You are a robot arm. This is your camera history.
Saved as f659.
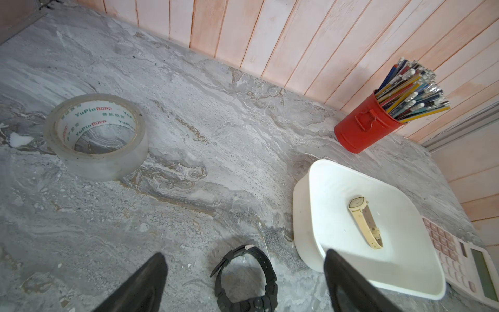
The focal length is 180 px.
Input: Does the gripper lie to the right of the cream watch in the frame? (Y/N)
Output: N
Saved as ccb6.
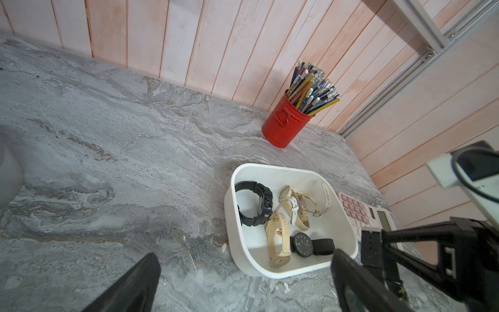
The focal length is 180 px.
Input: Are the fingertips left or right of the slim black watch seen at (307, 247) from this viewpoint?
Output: left
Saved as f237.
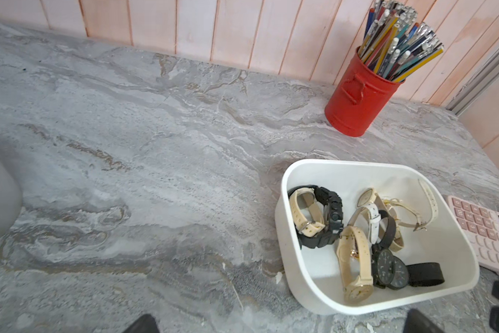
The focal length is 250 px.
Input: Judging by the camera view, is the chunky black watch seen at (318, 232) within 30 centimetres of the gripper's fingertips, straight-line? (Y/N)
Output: Y
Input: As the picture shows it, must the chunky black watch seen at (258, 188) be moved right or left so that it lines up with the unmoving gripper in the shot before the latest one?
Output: left
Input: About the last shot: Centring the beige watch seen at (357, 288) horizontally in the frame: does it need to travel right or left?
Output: left
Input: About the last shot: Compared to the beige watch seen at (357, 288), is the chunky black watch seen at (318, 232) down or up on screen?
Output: up
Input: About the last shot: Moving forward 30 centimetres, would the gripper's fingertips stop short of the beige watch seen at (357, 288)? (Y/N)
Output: N
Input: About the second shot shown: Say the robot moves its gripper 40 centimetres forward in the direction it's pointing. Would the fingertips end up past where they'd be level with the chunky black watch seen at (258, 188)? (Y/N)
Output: Y
